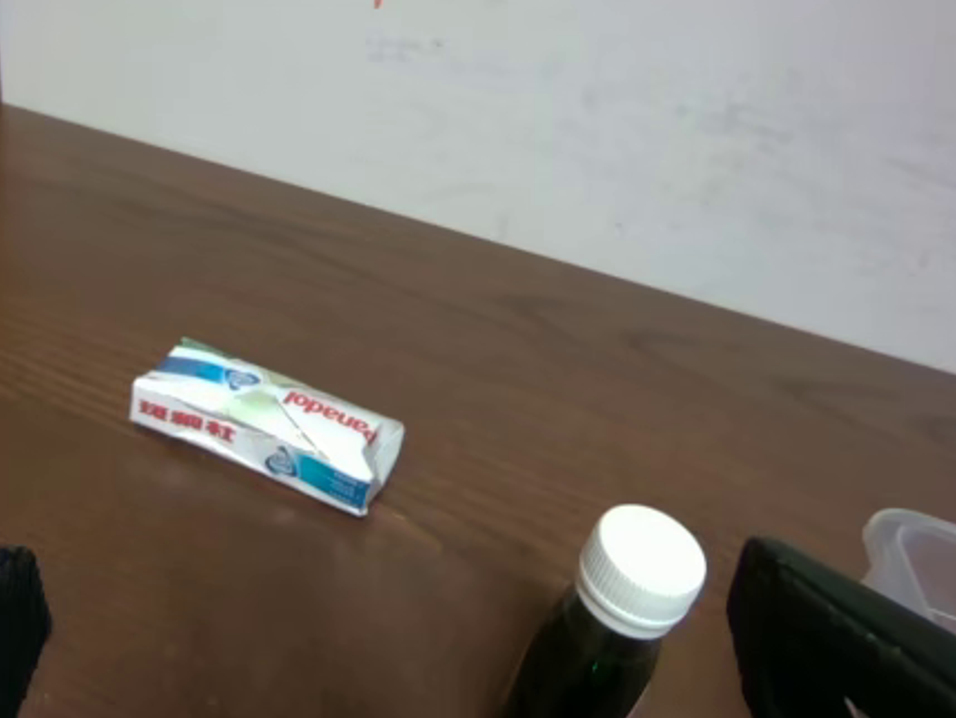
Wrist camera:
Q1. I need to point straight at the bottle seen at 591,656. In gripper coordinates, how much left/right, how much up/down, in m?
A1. Right: 0.06 m, down: 0.09 m.

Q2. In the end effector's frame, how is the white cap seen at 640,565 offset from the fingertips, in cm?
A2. Right: 7 cm, down: 6 cm, forward: 7 cm.

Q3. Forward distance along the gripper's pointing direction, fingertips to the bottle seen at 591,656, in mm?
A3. ~62 mm.

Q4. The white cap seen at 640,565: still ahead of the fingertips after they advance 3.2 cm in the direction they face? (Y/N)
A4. Y.

